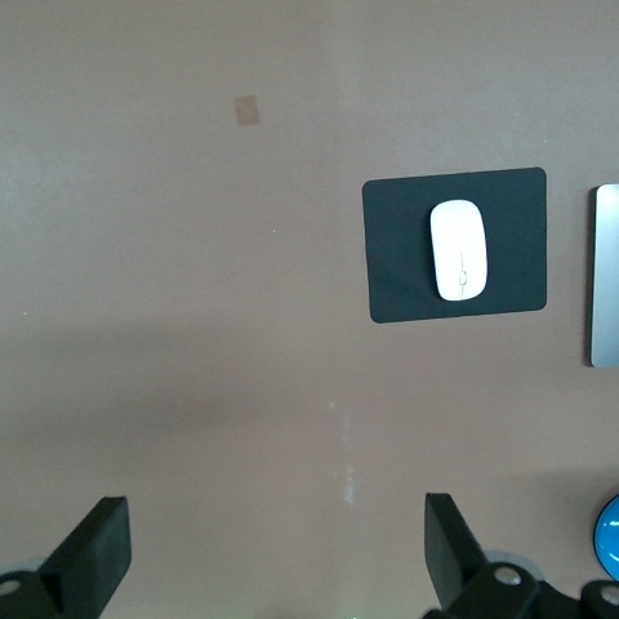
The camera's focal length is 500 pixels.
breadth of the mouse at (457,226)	2.2 inches
